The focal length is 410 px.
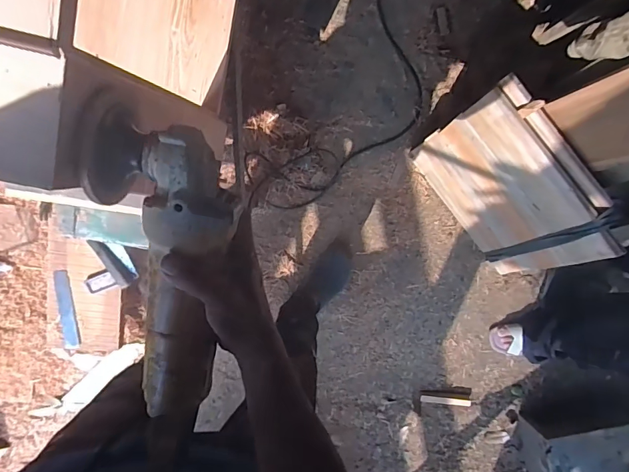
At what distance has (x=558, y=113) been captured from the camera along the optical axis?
851 mm

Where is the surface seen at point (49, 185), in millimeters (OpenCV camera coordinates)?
(-174, -34, 290)

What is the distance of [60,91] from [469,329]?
1229 millimetres

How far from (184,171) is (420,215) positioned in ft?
3.378

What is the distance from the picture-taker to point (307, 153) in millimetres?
1209

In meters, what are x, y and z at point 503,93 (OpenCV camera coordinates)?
(0.409, -0.309, 0.865)

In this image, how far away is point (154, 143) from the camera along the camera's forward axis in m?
0.323

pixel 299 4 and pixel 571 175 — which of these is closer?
pixel 571 175

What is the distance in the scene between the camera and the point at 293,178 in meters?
1.222

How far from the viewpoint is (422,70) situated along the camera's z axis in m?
1.223

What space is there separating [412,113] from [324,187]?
1.136ft

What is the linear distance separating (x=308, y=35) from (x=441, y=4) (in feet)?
1.310

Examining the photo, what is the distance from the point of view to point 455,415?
4.198 ft

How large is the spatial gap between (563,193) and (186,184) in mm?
850

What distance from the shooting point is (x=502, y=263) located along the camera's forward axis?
3.795ft

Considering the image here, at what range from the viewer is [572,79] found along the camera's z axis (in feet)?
2.753

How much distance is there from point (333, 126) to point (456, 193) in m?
0.411

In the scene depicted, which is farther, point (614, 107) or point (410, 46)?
point (410, 46)

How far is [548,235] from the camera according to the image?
969mm

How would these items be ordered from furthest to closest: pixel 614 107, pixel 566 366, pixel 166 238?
1. pixel 566 366
2. pixel 614 107
3. pixel 166 238

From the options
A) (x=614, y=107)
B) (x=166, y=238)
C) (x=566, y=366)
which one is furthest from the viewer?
(x=566, y=366)

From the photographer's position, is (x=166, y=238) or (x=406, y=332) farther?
(x=406, y=332)

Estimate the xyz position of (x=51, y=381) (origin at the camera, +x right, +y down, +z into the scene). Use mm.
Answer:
(-766, 427, 1282)
